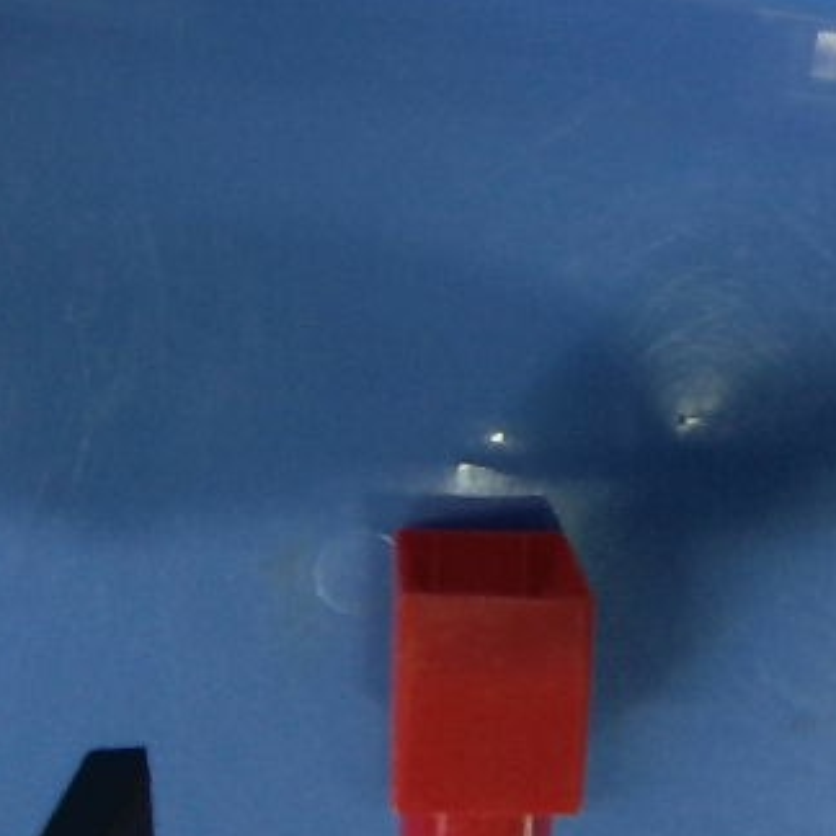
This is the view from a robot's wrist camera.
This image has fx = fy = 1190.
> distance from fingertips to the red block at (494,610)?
My estimate: 3.2 cm.
